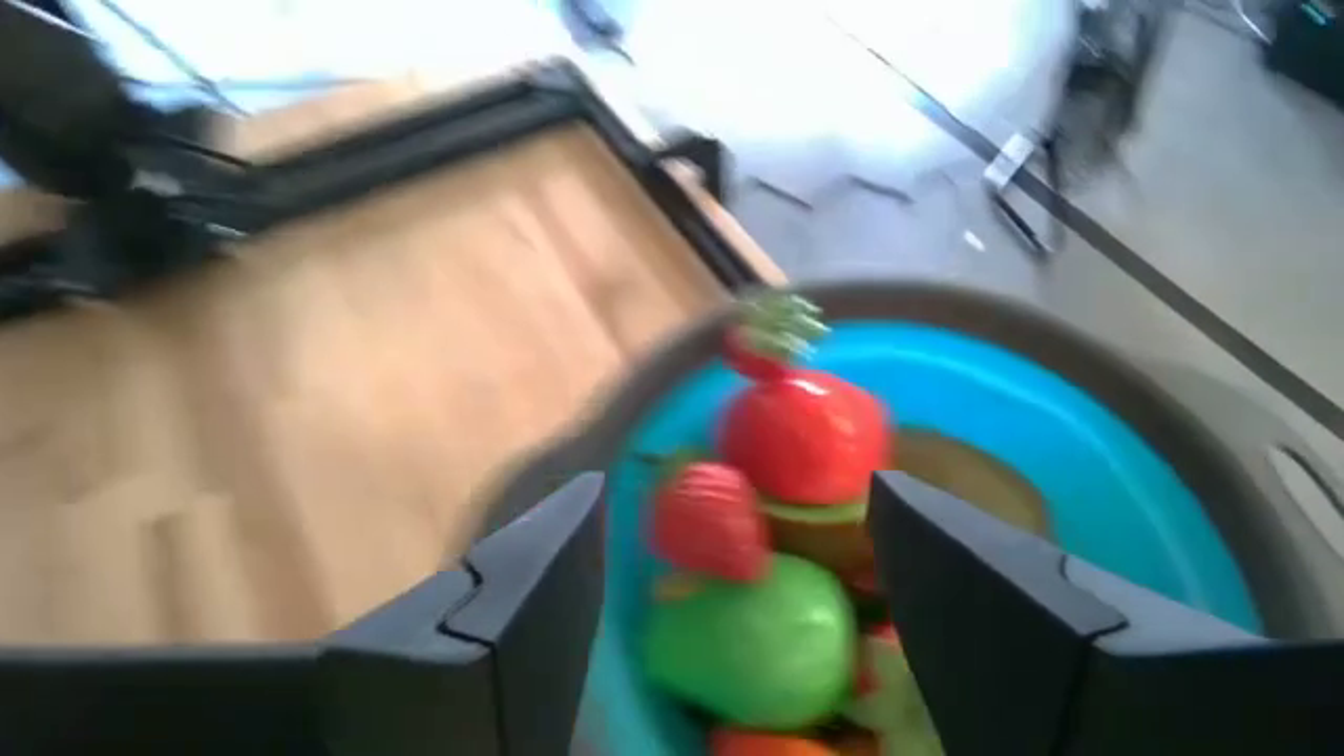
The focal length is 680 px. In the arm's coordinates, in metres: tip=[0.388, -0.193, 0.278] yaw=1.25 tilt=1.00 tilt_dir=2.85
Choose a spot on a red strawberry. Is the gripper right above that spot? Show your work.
Red strawberry: at (710, 538)
Going straight down, the gripper lands at: (742, 639)
Error right in the image: about -0.008 m
Error up in the image: about 0.023 m
Image right, in the arm's axes = (cos(yaw), sin(yaw)) = (cos(1.25), sin(1.25)) = (0.315, 0.949)
Image up, in the arm's axes = (-sin(yaw), cos(yaw)) = (-0.949, 0.315)
Move = error right * image right + error up * image up = -0.008 * (0.315, 0.949) + 0.023 * (-0.949, 0.315) = (-0.024, 0.000) m
Goal = tip + move = (0.388, -0.193) + (-0.024, 0.000) = (0.364, -0.193) m
Distance to move = sqrt((-0.024)^2 + 0.000^2) = 0.024 m
Lined up (within 0.02 m)? 0.024 >= 0.02, so no
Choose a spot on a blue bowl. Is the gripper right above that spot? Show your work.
Blue bowl: at (958, 387)
Going straight down, the gripper lands at: (742, 639)
Error right in the image: about 0.080 m
Error up in the image: about 0.090 m
Image right, in the arm's axes = (cos(yaw), sin(yaw)) = (cos(1.25), sin(1.25)) = (0.315, 0.949)
Image up, in the arm's axes = (-sin(yaw), cos(yaw)) = (-0.949, 0.315)
Move = error right * image right + error up * image up = 0.080 * (0.315, 0.949) + 0.090 * (-0.949, 0.315) = (-0.060, 0.104) m
Goal = tip + move = (0.388, -0.193) + (-0.060, 0.104) = (0.328, -0.089) m
Distance to move = sqrt((-0.060)^2 + 0.104^2) = 0.120 m
Lined up (within 0.02 m)? 0.120 >= 0.02, so no
